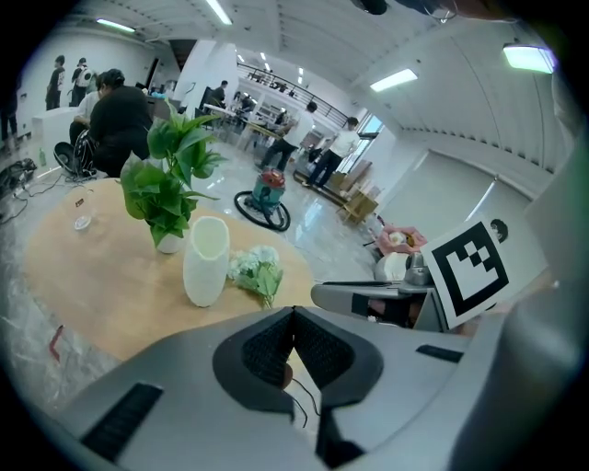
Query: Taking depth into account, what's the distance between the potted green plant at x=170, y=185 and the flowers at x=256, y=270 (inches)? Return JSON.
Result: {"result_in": 9.6}
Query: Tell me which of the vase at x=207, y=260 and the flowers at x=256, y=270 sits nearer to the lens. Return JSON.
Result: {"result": "vase"}
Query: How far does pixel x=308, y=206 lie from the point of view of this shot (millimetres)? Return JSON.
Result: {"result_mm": 2389}
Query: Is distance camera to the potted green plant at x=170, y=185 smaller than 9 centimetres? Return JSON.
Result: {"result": false}
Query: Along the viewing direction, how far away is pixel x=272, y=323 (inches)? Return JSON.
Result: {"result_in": 2.9}
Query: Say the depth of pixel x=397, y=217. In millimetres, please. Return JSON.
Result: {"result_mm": 2688}
